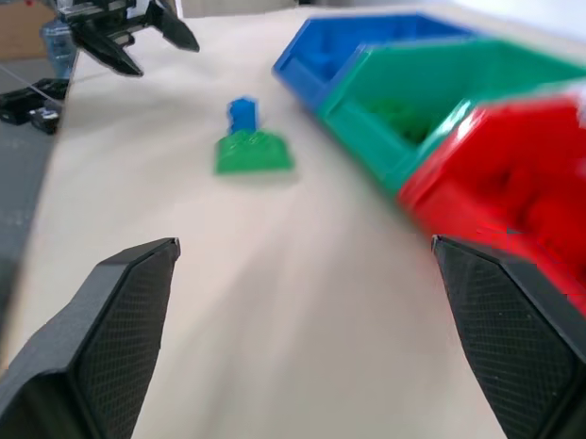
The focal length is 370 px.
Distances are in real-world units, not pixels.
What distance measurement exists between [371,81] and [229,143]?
12.2cm

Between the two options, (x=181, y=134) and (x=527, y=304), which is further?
(x=181, y=134)

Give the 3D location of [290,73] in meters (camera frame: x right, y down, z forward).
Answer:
(-0.003, -0.140, 0.355)

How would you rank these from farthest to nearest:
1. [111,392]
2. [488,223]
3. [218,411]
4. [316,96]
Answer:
1. [316,96]
2. [488,223]
3. [218,411]
4. [111,392]

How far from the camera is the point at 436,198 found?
206 millimetres

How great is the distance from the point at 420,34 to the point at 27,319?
432mm

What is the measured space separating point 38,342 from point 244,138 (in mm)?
244

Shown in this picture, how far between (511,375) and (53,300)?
205mm

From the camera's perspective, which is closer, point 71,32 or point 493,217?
point 493,217

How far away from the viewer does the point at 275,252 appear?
0.219 metres

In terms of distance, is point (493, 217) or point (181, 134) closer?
point (493, 217)

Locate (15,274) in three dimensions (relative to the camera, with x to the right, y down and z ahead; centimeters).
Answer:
(-15.2, 3.0, 20.0)

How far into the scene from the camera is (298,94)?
0.331 metres

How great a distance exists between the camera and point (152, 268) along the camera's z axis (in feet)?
0.270

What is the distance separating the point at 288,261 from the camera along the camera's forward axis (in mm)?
214

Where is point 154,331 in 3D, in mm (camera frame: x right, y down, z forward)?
(-31, 25, 82)

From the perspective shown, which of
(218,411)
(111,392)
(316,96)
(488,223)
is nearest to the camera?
(111,392)

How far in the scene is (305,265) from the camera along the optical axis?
0.211m

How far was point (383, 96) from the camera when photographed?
305 millimetres

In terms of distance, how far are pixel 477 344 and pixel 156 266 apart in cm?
7.3

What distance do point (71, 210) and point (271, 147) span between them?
0.146 m

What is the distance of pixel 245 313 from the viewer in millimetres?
186

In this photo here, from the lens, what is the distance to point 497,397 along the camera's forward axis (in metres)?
0.074
